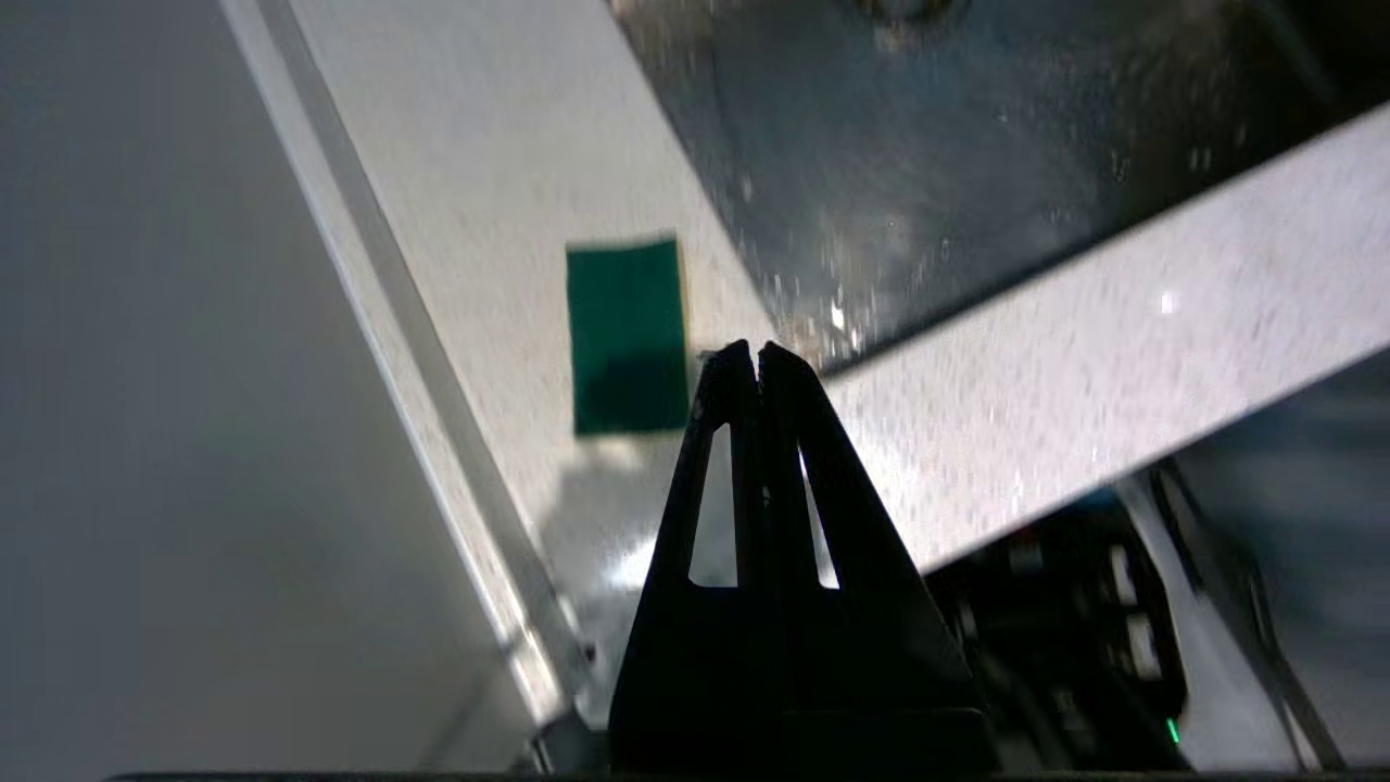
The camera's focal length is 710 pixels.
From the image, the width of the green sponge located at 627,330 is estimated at 5.4 centimeters.
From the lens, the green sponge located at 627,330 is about 32.8 centimeters away.
